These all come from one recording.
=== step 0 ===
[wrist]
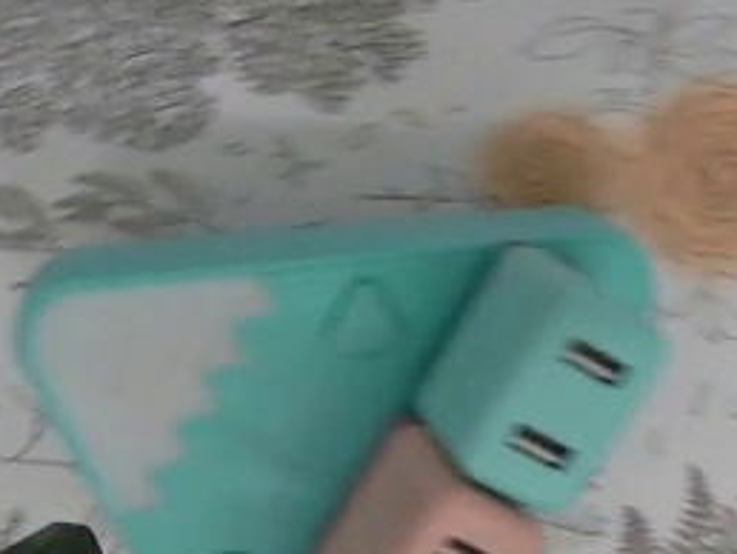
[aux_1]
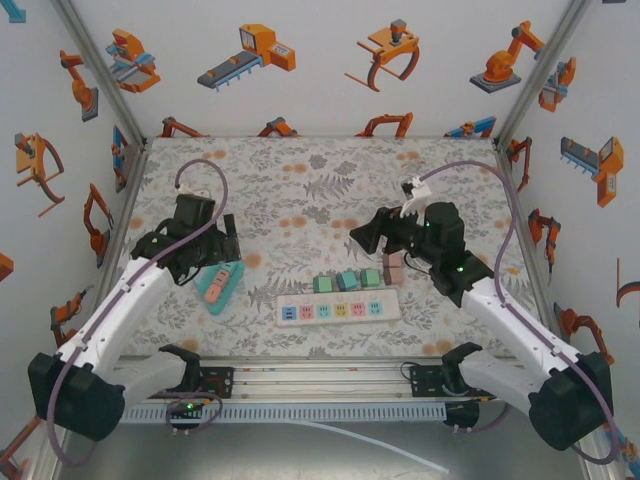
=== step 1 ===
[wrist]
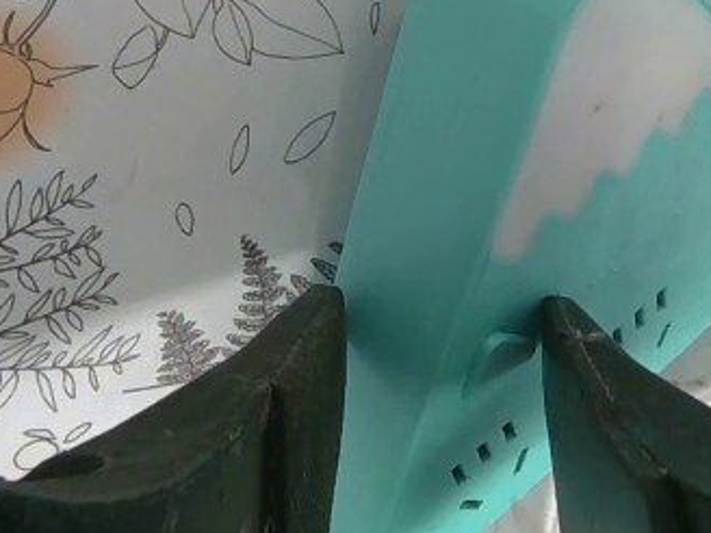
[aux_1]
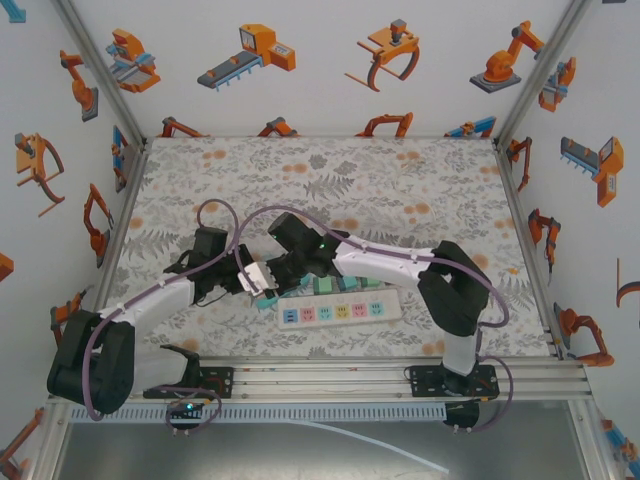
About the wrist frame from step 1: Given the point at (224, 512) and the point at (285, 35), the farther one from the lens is the point at (285, 35).
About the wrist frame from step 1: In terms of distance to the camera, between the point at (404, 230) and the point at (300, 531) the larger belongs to the point at (404, 230).
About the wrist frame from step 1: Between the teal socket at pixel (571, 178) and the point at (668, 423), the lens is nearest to the point at (668, 423).
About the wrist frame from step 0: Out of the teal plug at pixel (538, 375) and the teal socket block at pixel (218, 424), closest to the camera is the teal plug.
